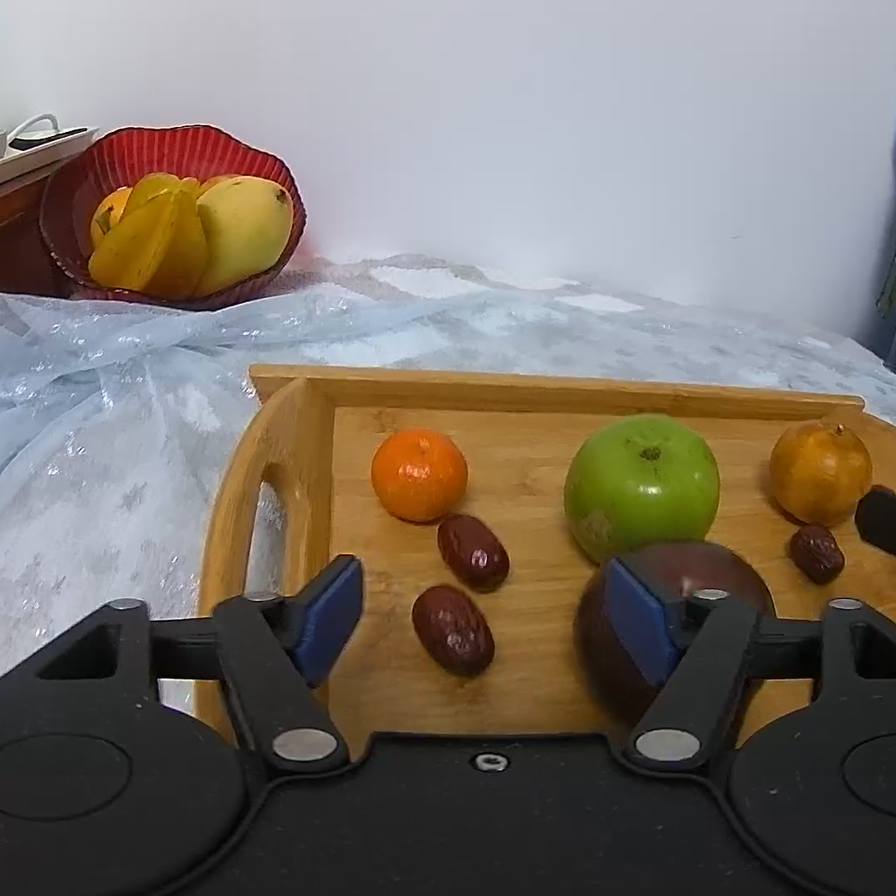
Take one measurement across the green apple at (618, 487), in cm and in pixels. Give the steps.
Real size ~ 5.9 cm
Opposite edges: (563, 501), (717, 465)
Size in pixels = sqrt((717 - 563)**2 + (501 - 465)**2) = 158 px
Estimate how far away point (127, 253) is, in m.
0.352
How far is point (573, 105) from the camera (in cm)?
56.5
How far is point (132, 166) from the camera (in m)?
0.447
